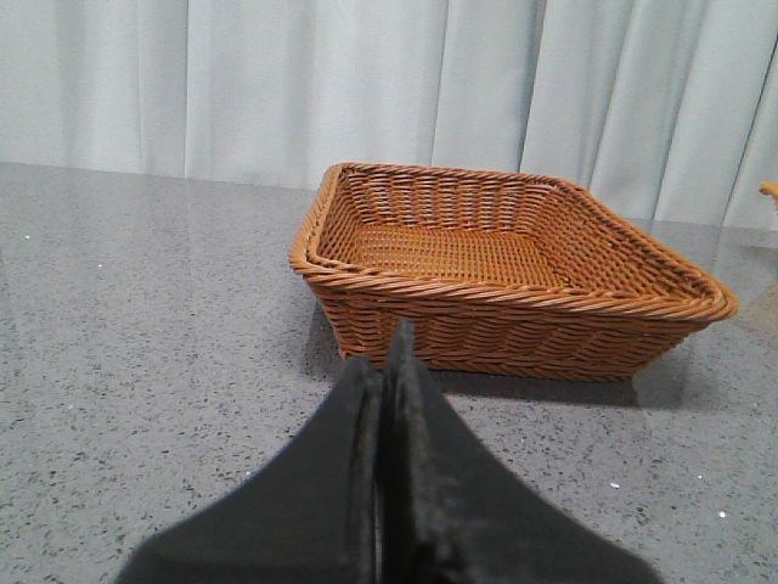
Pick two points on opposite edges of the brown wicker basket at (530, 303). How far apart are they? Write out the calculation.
Real span ≈ 23.8 cm
Opposite edges: (289, 258), (726, 289)
Apparent span = √((726 − 289)² + (289 − 258)²) = 438 px
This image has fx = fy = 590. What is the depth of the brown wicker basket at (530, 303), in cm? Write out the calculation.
Depth = focal length × real span ÷ apparent span = 590 × 23.8 ÷ 438 = 32.1 cm
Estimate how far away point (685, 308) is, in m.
0.301
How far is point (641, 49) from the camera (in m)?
0.727
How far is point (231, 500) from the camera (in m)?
0.068
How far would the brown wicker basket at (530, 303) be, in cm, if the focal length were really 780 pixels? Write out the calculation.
Depth = focal length × real span ÷ apparent span = 780 × 23.8 ÷ 438 = 42.4 cm
